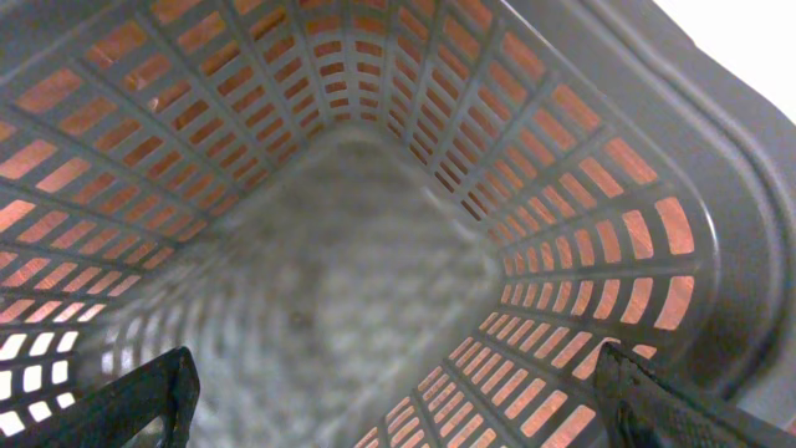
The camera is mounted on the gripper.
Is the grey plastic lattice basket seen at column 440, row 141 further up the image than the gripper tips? Yes.
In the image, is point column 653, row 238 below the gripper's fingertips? No.
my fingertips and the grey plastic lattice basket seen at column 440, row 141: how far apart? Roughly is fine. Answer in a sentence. The separation between the fingertips and the grey plastic lattice basket seen at column 440, row 141 measures 26 centimetres.
